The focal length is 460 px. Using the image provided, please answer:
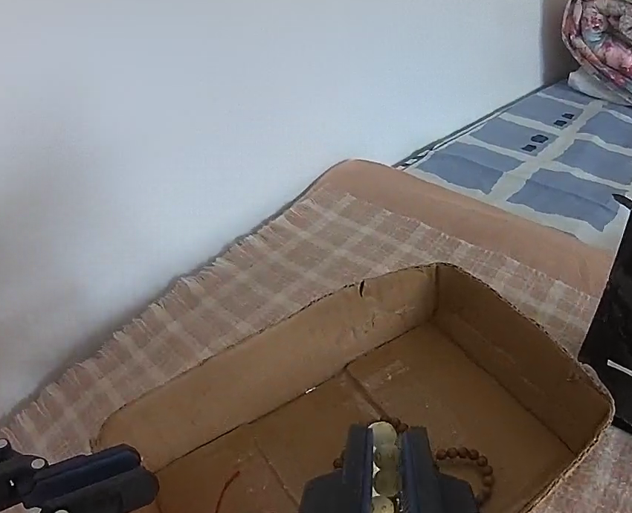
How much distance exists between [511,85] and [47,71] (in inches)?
31.70

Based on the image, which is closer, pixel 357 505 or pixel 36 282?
pixel 357 505

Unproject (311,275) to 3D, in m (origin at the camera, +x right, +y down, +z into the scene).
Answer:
(-0.004, 0.017, 0.418)

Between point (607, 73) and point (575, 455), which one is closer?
point (575, 455)

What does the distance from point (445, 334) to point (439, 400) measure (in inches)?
2.34

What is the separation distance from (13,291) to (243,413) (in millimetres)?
223

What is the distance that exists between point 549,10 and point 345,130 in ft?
2.206

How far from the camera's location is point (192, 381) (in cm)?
26.3

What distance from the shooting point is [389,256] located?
42.5cm

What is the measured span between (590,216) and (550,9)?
653 millimetres

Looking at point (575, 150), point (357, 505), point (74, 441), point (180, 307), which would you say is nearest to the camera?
point (357, 505)

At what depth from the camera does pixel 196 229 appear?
1.460 feet

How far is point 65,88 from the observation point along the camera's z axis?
0.300 metres

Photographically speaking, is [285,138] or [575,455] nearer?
[575,455]

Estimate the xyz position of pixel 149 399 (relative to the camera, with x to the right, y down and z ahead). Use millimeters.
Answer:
(-102, 82, 251)

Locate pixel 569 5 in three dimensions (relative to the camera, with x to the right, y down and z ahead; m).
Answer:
(0.486, -0.537, 0.727)

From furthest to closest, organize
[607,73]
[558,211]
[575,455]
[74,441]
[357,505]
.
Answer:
[607,73] → [558,211] → [74,441] → [575,455] → [357,505]

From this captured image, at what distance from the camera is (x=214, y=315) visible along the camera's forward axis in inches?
15.39

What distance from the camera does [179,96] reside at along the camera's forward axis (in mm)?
377

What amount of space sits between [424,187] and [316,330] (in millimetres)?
270

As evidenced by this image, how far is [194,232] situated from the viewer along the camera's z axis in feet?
1.455

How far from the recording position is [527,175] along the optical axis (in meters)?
0.558

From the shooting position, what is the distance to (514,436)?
255 millimetres
